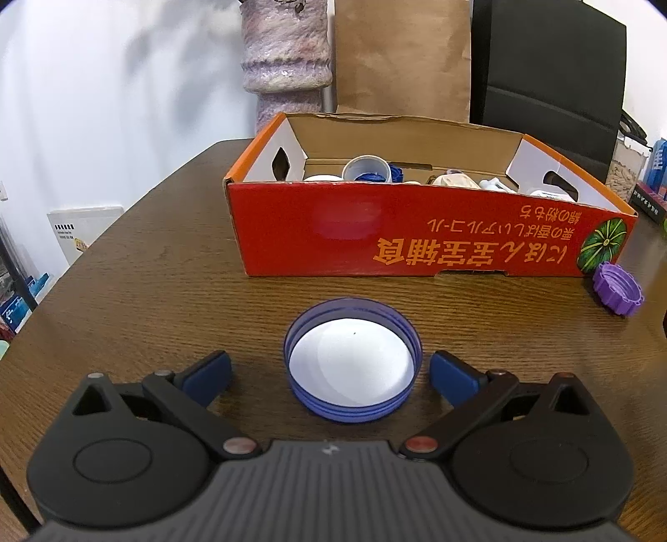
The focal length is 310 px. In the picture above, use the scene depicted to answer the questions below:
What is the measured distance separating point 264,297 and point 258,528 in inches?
6.64

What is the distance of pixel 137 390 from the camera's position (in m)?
0.08

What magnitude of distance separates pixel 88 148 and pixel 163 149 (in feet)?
0.88

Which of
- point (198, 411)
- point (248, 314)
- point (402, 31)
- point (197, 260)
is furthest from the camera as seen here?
point (402, 31)

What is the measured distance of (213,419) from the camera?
68 millimetres

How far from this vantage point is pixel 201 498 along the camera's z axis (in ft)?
0.13

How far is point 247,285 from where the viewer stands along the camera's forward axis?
20.8 centimetres

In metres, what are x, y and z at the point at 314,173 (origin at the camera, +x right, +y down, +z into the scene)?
(-0.021, -0.124, 0.356)

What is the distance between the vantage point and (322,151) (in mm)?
373

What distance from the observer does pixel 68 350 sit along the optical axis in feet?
0.51

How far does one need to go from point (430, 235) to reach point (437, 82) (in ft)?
1.07

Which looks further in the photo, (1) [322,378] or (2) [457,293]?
(2) [457,293]

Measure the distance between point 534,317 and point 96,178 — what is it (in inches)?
36.97

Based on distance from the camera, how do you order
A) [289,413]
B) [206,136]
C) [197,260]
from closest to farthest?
1. [289,413]
2. [197,260]
3. [206,136]

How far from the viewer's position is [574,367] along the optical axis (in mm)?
147

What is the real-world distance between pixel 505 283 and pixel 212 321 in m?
0.21

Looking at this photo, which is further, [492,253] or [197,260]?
[197,260]

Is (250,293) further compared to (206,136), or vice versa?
(206,136)

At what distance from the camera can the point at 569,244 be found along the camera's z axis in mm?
189

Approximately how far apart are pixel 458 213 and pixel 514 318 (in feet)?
0.27

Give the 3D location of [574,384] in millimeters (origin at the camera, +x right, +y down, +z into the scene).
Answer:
(80, 35, 75)

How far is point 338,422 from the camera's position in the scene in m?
0.14

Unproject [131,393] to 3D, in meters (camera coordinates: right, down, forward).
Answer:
(-0.064, 0.037, 0.079)
